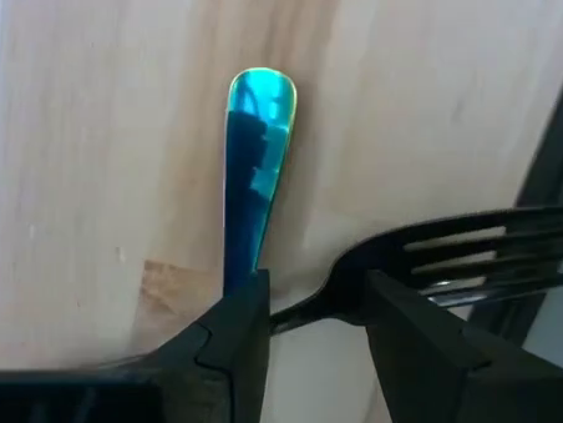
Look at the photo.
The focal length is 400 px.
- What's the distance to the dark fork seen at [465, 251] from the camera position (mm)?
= 113
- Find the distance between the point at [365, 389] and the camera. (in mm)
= 128
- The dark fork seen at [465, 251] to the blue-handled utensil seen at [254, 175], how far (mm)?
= 63
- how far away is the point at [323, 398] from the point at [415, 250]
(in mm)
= 57
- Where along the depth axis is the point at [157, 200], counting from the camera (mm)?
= 109
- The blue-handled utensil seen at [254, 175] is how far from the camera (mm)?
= 102
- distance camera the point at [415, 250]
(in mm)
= 113
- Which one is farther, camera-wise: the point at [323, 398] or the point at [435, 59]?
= point at [323, 398]
